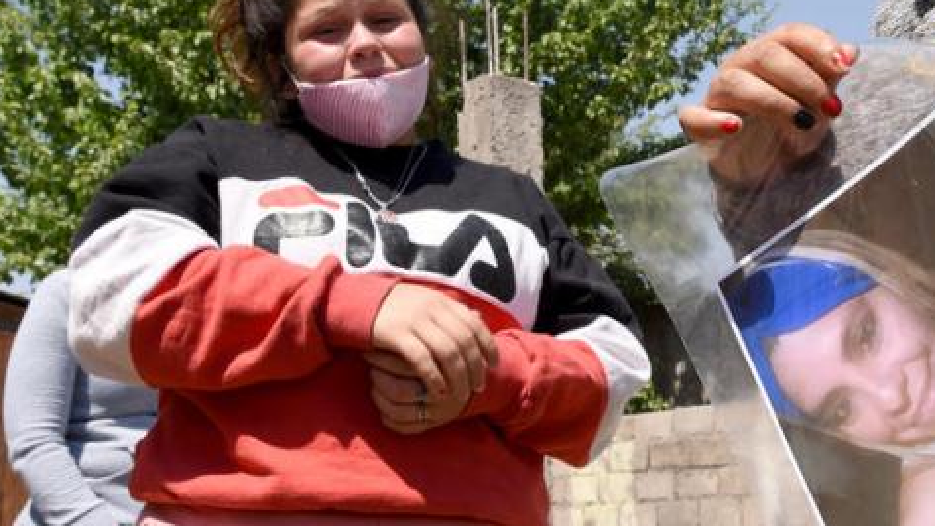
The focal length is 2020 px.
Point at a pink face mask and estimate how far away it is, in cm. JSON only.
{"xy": [367, 105], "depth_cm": 201.7}
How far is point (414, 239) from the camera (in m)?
1.918
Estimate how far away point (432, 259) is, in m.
1.913
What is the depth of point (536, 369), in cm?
182.4
